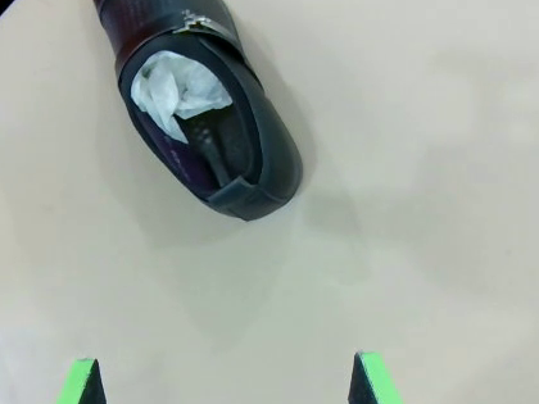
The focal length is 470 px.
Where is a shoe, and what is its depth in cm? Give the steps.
Pixel: (136, 3)
Endpoints: (127, 106), (242, 50)
Span in the image = sqrt((242 - 127)**2 + (106 - 50)**2) = 128 px
Real span ~ 8.6 cm
Distance from the camera = focal length * real span / span in the image = 470 * 8.6 / 128 = 31.6 cm
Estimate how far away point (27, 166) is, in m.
0.44
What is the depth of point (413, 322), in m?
0.33
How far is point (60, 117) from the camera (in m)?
0.42
